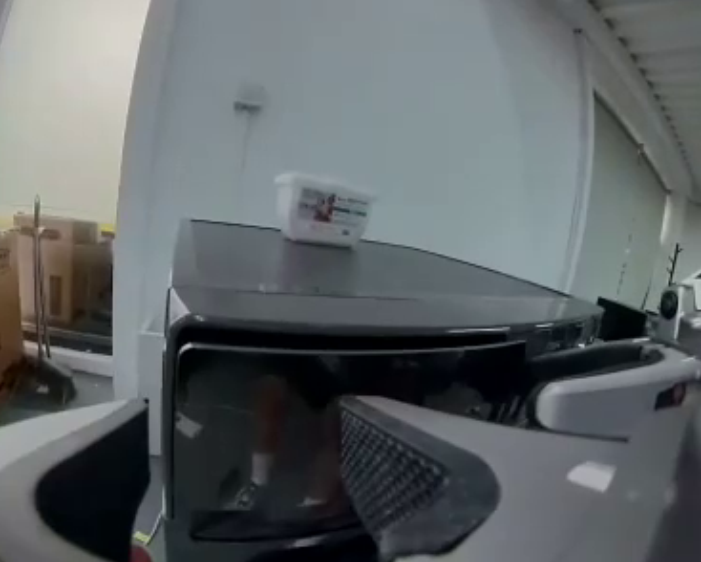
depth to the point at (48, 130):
25.6 in.
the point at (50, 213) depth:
29.6 in.
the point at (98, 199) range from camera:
32.9 in.
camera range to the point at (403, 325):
4.9 in.
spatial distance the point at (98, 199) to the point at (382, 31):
51.2 in.
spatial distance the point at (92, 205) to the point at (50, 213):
8.6 in.
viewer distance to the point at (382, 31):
34.5 in.
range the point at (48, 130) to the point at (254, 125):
36.4 in.
